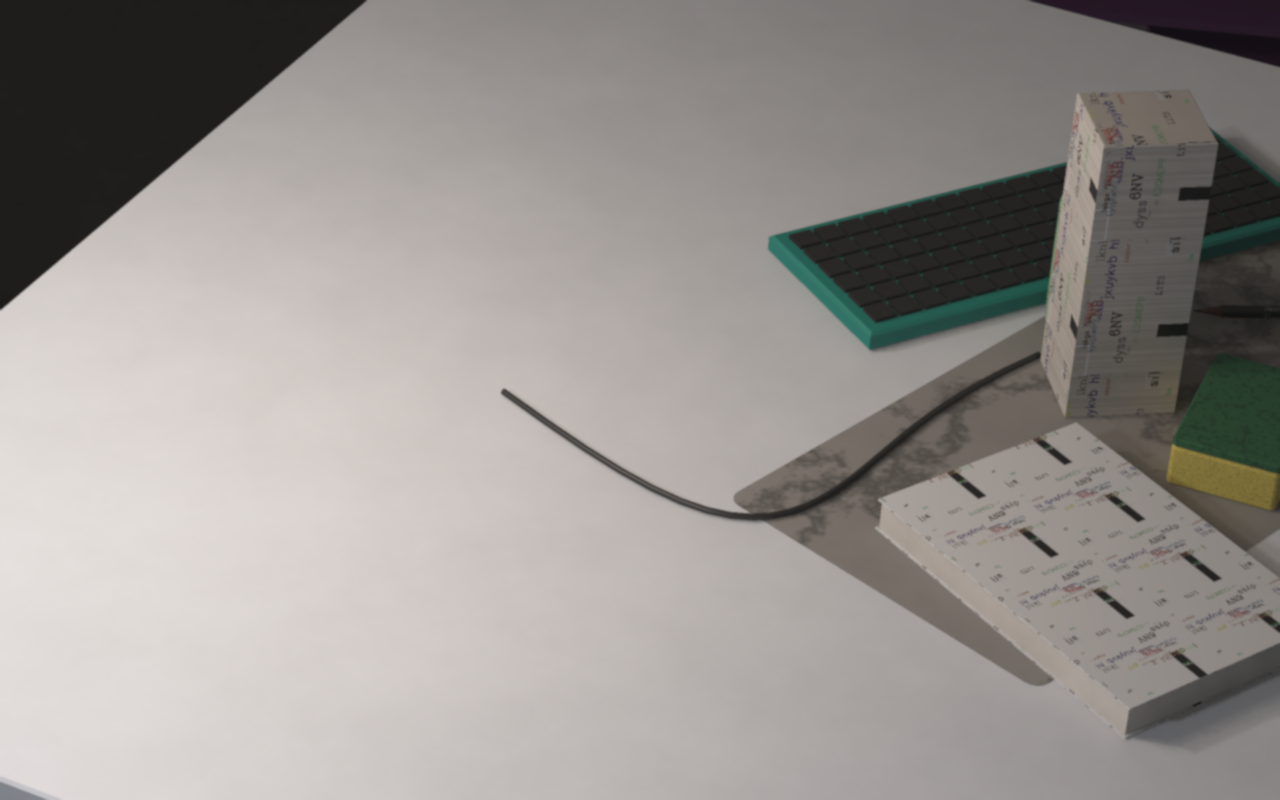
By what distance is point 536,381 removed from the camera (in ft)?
7.444

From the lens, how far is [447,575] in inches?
82.75

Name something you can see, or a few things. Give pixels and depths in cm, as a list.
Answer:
- box (1127, 252): 219.7 cm

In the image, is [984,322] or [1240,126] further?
[1240,126]

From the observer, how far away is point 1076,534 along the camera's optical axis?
2.128 meters

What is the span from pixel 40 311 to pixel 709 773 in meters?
0.597

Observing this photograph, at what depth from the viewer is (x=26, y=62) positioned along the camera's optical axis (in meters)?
4.386

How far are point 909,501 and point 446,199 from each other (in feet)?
1.499

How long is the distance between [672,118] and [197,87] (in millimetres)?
1905

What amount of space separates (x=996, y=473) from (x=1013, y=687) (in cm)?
17.6

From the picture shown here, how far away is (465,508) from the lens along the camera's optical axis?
2.156 metres

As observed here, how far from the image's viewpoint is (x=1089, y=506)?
84.71 inches

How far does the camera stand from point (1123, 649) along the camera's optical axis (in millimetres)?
2041

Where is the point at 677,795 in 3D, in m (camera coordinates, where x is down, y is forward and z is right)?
(0.213, 1.953, 0.020)

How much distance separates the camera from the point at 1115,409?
2265 millimetres

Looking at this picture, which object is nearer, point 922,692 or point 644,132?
point 922,692

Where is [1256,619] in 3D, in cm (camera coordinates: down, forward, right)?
(12.5, 207.0, 35.2)

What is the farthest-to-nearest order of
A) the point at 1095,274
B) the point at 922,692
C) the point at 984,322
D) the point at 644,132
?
1. the point at 644,132
2. the point at 984,322
3. the point at 1095,274
4. the point at 922,692
